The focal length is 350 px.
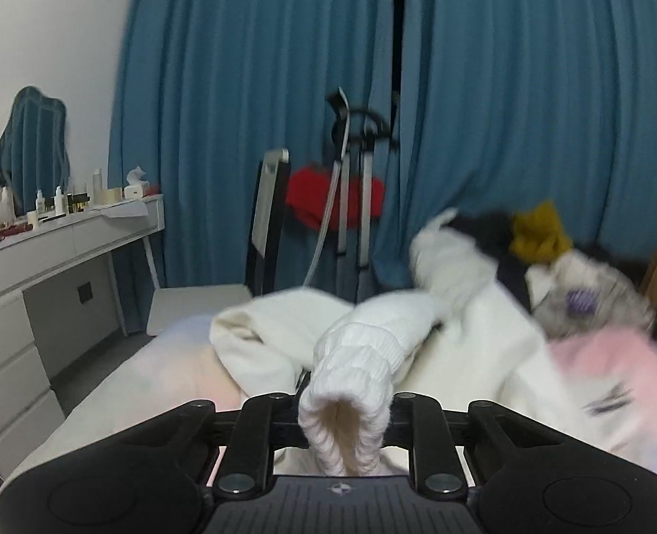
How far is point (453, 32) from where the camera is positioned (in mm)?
1237

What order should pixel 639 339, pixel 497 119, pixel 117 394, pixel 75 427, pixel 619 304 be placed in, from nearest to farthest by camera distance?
pixel 75 427
pixel 117 394
pixel 639 339
pixel 619 304
pixel 497 119

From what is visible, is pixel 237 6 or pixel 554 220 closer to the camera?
pixel 554 220

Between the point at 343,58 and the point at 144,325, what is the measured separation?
1776 millimetres

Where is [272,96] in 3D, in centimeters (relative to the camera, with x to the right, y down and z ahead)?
(-26.5, -80.2, 151.2)

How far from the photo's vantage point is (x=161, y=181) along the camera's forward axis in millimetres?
1712

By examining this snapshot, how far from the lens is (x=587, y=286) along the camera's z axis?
88.4cm

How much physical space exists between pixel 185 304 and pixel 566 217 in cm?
166.8

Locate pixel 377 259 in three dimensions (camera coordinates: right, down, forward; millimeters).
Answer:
(214, -32, 1551)

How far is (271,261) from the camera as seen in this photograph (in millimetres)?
1188

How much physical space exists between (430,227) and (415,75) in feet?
2.23

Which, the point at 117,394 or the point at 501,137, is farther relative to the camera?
the point at 501,137

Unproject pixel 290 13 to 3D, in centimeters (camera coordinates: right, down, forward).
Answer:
(-19.8, -122.4, 137.5)

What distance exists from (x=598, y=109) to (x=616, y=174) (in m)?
0.32

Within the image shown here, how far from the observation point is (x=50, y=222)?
90.6cm

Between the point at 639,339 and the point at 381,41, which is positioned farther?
the point at 381,41

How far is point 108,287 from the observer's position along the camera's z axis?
1.75 m

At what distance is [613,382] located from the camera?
38.0 cm

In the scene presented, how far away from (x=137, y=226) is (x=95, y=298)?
60.0 cm

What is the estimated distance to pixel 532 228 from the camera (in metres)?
1.10

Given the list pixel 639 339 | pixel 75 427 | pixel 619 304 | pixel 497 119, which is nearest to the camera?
pixel 75 427

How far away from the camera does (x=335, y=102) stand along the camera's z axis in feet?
3.96

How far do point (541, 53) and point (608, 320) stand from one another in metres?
1.18
